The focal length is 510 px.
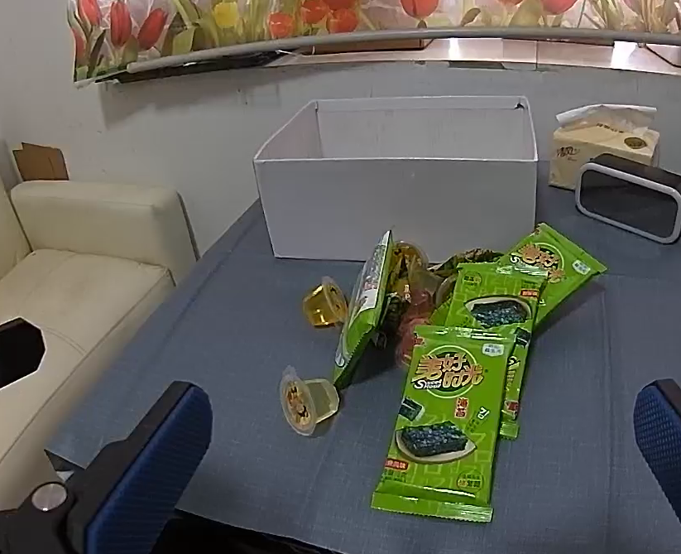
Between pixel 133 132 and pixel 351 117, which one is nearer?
pixel 351 117

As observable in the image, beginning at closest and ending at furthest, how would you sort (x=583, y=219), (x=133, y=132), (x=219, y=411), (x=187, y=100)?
(x=219, y=411) → (x=583, y=219) → (x=187, y=100) → (x=133, y=132)

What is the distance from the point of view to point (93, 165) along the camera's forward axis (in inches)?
46.53

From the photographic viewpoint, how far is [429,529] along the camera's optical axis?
301 mm

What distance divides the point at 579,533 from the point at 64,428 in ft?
1.418

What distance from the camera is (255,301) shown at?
0.528m

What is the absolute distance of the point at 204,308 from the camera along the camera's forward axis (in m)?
0.528

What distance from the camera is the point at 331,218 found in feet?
1.747

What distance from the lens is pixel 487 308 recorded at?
15.85 inches

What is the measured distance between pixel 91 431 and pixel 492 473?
33.8 centimetres

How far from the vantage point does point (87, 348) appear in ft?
3.042

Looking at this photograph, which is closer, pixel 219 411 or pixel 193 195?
pixel 219 411

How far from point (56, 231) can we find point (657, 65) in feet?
4.720

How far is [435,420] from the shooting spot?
1.130ft

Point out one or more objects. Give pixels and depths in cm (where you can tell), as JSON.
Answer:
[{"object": "open white box", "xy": [399, 196], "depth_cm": 49.5}, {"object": "round clear jelly cup", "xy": [309, 401]}, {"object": "green packet", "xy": [366, 317], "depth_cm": 38.2}, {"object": "black rounded clock", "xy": [635, 196], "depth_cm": 49.6}, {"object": "tissue box", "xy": [605, 142], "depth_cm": 55.3}]

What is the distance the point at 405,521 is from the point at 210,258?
0.400 metres

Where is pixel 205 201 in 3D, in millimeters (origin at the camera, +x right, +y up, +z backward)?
(-305, 163, -1108)

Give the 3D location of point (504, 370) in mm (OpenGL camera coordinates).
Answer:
(117, -69, -353)
